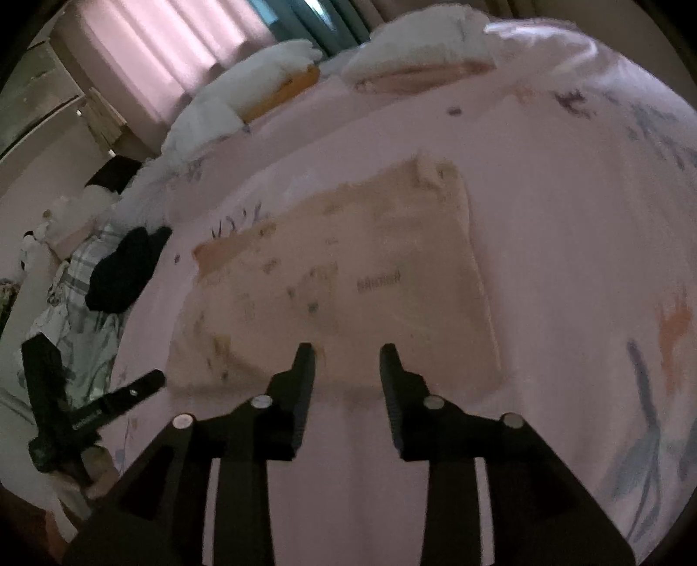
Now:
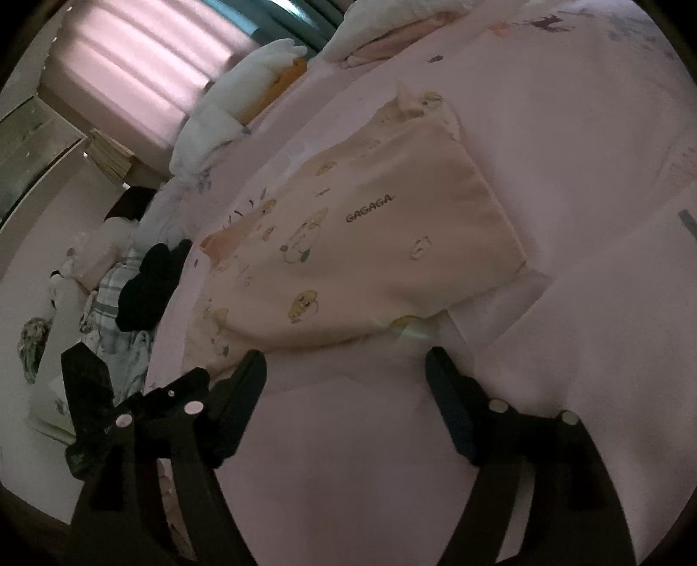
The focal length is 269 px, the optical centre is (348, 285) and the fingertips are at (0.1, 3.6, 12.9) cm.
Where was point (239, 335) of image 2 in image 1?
[242, 366]
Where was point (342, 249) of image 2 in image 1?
[352, 315]
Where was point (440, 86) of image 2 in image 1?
[457, 152]
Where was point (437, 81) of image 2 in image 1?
[454, 144]
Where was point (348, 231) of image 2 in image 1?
[358, 297]
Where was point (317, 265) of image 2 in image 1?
[325, 321]
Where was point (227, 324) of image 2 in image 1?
[229, 353]
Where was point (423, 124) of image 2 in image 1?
[439, 212]
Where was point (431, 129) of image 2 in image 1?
[447, 222]
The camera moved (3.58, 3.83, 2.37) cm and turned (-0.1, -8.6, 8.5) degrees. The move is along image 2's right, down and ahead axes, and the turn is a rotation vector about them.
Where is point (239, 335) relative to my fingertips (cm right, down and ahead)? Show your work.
Same point in image 1: (242, 366)
Lens distortion: small
With the camera's turn undone = (242, 366) rotated by (0.1, 8.6, -8.5) degrees = (299, 373)
Disparity in x = 299 - 239 = 60 px
Pixels from centre = 299 - 348 = -49 px
Depth = (focal length * move right - pixels from centre * move ahead) / disparity = (269 * 3.58 - (-49) * 2.37) / 60 = (963.02 - (-116.13)) / 60 = 1079.15 / 60 = 18.0 cm
Right of the camera ~ -7.9 cm
Down from the camera ~ 3.6 cm
Offset = (right, down, depth) - fingertips = (-7.9, 3.6, 18.0) - (0.1, 3.6, 12.9) = (-8.0, 0.0, 5.1) cm
Would the fingertips close on that exact spot? no
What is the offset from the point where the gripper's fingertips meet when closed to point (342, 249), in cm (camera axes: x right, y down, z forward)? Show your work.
Same point in image 1: (352, 315)
Lens distortion: small
With the camera's turn undone = (352, 315) rotated by (0.1, 8.6, -8.5) degrees = (397, 311)
Disparity in y = 311 - 249 = 62 px
Pixels from centre = 311 - 285 = 26 px
Depth = (focal length * move down - pixels from centre * move ahead) / disparity = (269 * 3.83 - 26 * 2.37) / 62 = (1030.27 - 61.62) / 62 = 968.65 / 62 = 15.6 cm
Right of the camera = (x - centre x) * depth / focal length = (342 - 348) * 15.6 / 269 = -0.3 cm
Down from the camera = (y - centre y) * depth / focal length = (249 - 285) * 15.6 / 269 = -2.1 cm
Offset = (right, down, depth) - fingertips = (-0.3, -2.1, 15.6) - (0.1, 3.6, 12.9) = (-0.4, -5.7, 2.7) cm
Would the fingertips close on that exact spot? no
